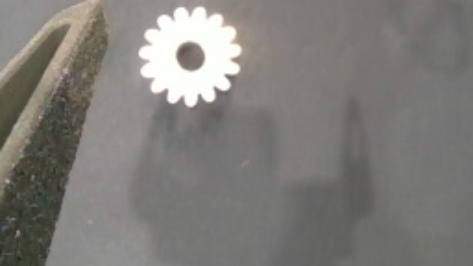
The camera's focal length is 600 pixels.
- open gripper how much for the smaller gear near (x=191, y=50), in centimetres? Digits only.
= 4.8
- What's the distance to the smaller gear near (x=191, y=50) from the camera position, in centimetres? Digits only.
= 31.3
